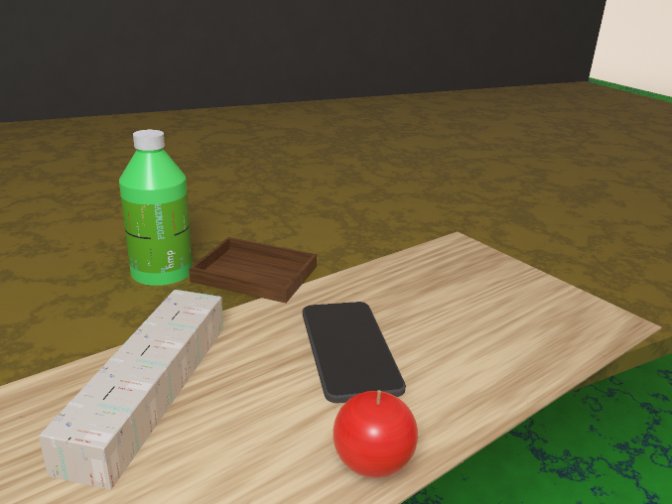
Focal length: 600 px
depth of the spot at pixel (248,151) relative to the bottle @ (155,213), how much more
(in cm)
47.8
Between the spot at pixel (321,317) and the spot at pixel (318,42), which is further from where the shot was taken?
spot at pixel (318,42)
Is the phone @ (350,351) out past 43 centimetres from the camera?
yep
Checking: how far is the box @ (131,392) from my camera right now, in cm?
43.9
